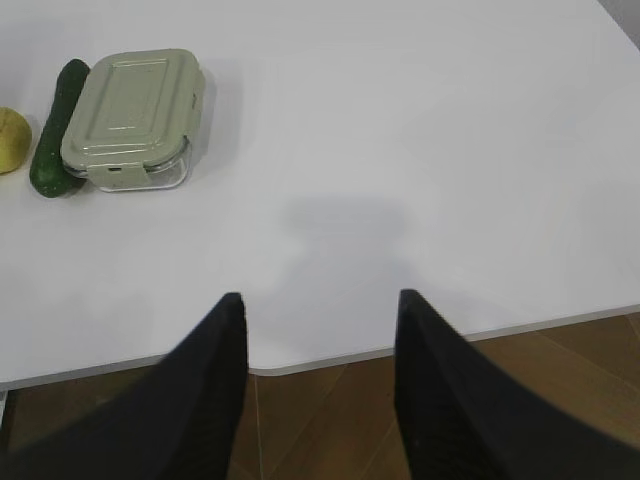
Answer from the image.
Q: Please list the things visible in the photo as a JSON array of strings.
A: ["food container with a pale green lid", "dark green cucumber-like vegetable", "rounded yellow object, partly in view", "white tabletop", "brown floor", "two black gripper fingers"]
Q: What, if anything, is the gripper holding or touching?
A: Nothing
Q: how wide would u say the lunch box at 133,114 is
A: 10.9 cm
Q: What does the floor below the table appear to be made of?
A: Wood or wood-look planks
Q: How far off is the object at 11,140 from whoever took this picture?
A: 45.0 cm
